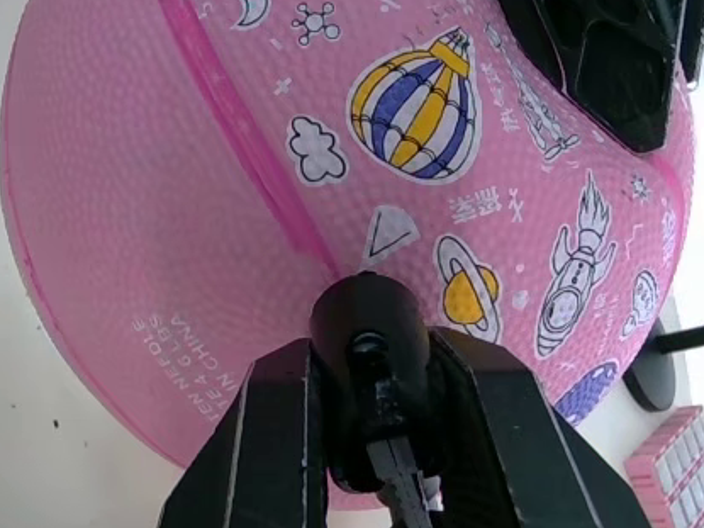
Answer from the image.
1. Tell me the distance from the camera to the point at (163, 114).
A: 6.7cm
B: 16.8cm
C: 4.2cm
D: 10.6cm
D
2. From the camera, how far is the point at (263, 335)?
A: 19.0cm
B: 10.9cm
B
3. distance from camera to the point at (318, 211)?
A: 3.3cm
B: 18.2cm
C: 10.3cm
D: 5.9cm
C
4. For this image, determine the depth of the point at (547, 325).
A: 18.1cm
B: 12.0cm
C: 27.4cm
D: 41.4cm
B
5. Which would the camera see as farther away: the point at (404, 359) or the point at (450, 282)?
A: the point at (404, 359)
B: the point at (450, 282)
B
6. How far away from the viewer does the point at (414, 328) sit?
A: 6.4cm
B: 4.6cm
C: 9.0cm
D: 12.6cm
C
